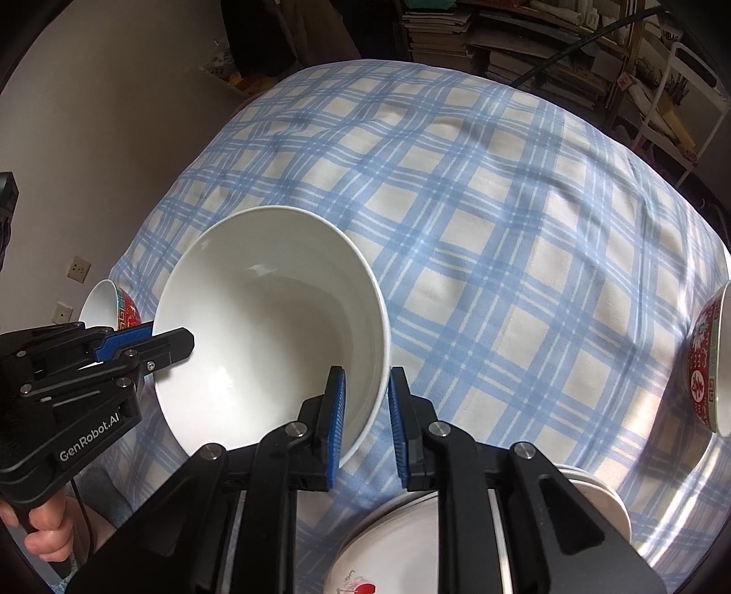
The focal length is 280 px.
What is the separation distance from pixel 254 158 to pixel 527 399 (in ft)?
0.993

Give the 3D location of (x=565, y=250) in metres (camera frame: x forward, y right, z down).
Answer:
(0.147, 0.131, -0.034)

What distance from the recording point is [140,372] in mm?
100

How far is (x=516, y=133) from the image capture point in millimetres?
185

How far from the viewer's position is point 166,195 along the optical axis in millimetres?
300

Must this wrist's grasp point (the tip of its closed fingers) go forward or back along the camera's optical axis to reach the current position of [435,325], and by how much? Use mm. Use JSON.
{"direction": "forward", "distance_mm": 27}

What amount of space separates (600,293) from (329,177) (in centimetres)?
21.1

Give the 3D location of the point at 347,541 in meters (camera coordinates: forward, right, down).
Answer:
(0.117, -0.009, 0.134)

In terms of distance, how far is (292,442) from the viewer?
0.071 meters

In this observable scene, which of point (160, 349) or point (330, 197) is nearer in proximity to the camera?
point (160, 349)

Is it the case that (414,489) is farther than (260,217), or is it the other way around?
(260,217)

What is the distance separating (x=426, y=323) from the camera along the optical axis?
0.158 m

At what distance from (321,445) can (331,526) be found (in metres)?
0.117

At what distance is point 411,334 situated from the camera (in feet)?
0.520

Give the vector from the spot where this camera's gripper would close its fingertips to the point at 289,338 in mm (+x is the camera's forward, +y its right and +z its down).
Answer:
(30, -44, -16)

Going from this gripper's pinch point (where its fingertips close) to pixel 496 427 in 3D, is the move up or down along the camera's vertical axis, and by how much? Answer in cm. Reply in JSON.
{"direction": "down", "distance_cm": 3.3}

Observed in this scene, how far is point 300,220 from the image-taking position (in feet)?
0.424

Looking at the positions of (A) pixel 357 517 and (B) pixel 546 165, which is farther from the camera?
(B) pixel 546 165

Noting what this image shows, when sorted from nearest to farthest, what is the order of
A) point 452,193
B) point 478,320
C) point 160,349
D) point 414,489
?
point 414,489
point 160,349
point 478,320
point 452,193

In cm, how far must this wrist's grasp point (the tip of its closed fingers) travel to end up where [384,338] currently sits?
3.7

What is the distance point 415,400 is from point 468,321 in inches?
2.97

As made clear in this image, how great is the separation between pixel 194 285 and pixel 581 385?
236 millimetres

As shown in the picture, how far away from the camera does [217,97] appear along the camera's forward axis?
75.0 cm

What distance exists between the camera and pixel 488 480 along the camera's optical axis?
0.062 metres

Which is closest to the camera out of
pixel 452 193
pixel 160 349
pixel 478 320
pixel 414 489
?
pixel 414 489

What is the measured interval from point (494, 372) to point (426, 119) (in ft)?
0.714

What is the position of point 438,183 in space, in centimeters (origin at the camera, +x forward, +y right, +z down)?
(18.5, 5.4, -8.6)
